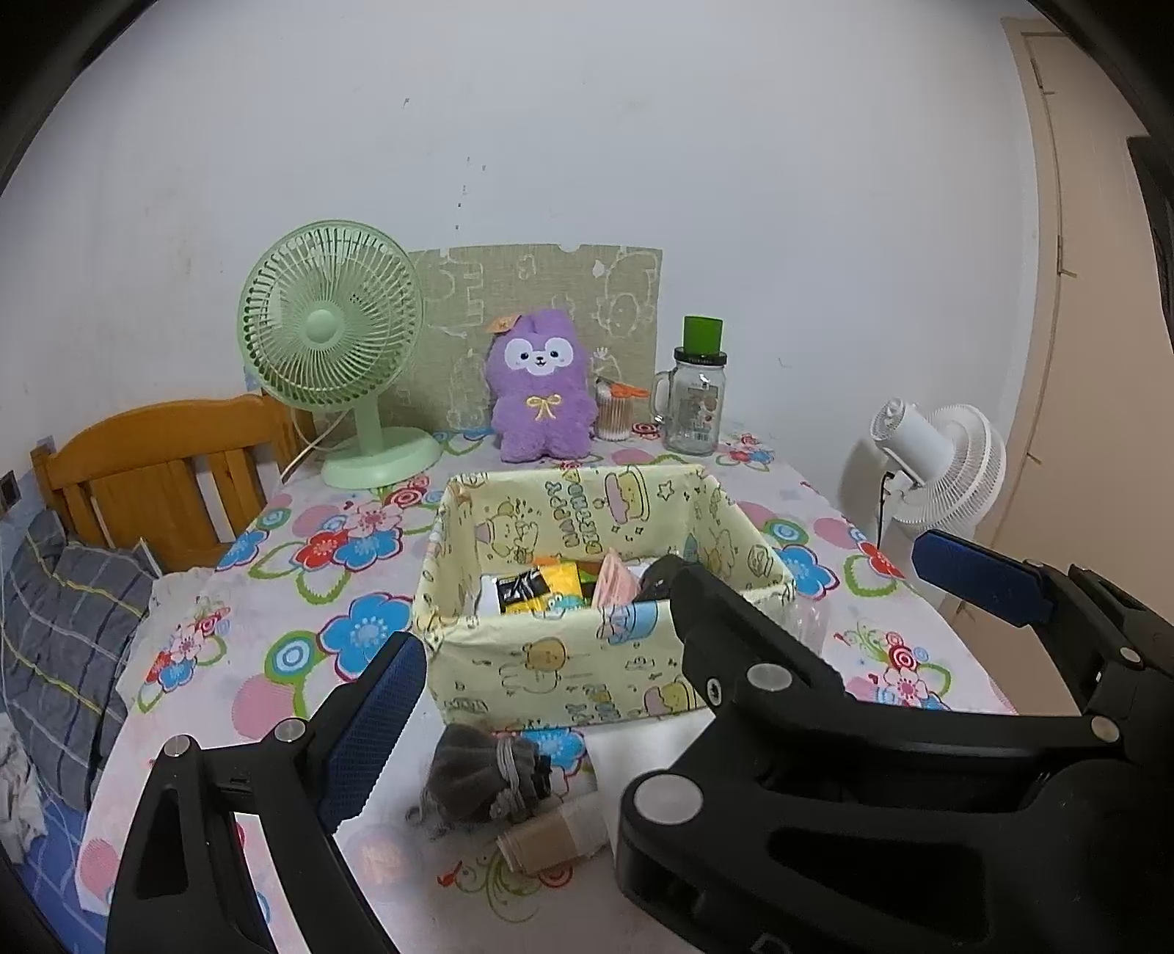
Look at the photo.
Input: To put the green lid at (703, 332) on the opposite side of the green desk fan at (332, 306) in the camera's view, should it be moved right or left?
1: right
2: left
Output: 2
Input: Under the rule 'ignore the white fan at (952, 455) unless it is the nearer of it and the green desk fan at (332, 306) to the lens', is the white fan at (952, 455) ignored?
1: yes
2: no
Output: 1
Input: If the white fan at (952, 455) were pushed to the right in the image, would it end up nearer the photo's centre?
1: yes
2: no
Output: 2
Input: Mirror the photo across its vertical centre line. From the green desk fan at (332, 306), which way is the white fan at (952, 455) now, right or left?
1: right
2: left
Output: 2
